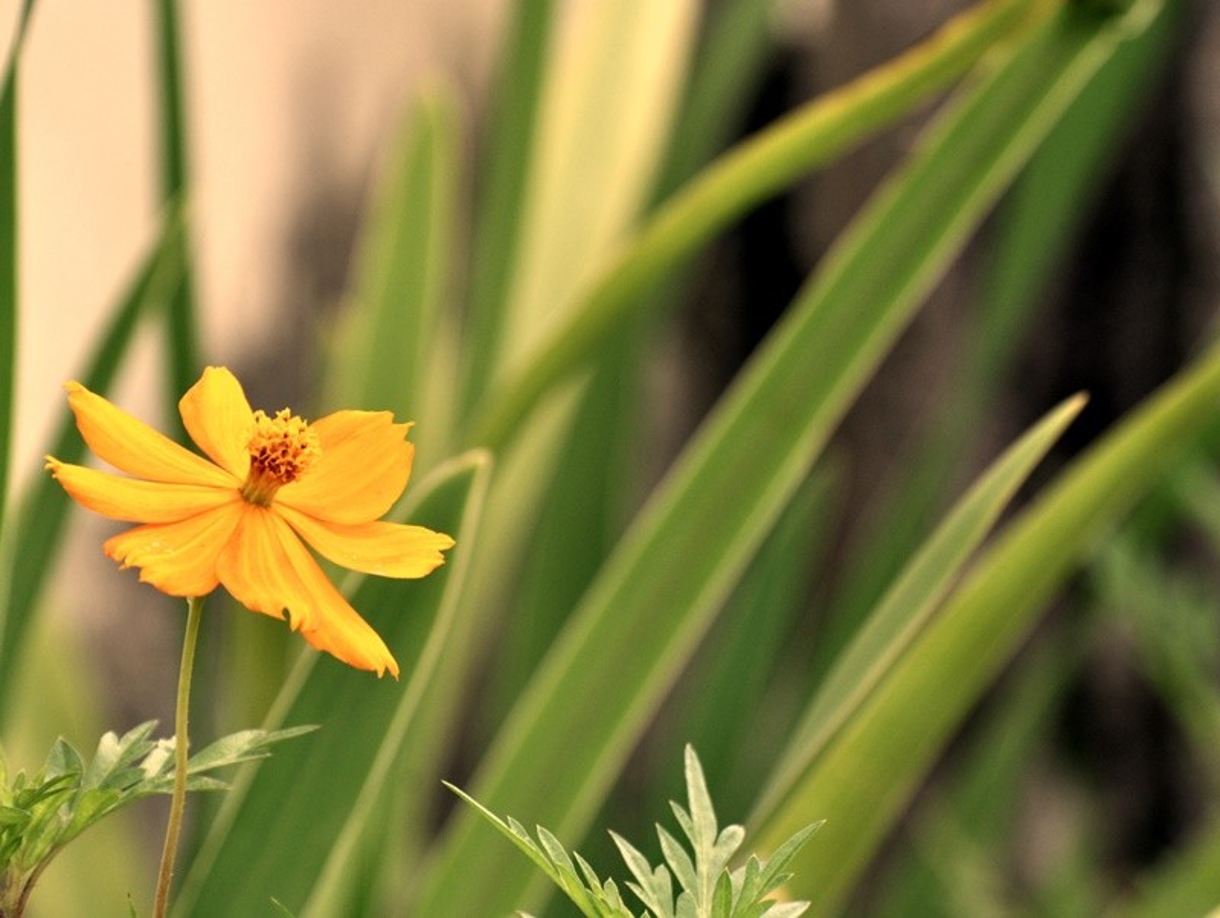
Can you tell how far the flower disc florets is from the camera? Approximately 32.5 cm
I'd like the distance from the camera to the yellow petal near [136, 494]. Approximately 29.0 cm
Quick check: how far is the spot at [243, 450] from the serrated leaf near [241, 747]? Approximately 5.3 cm
